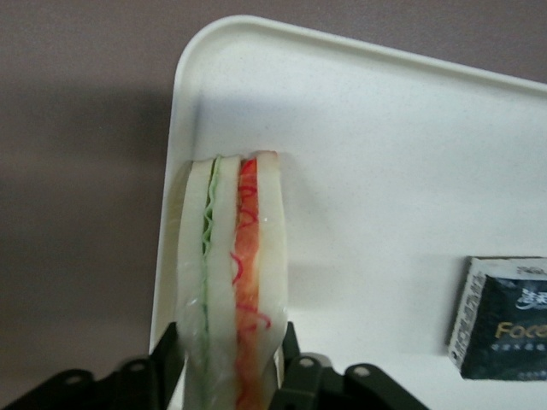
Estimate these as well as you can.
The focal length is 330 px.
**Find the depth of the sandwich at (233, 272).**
0.126 m.

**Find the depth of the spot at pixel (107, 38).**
0.167 m.

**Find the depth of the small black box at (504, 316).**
0.188 m.

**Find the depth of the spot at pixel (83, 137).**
0.183 m.

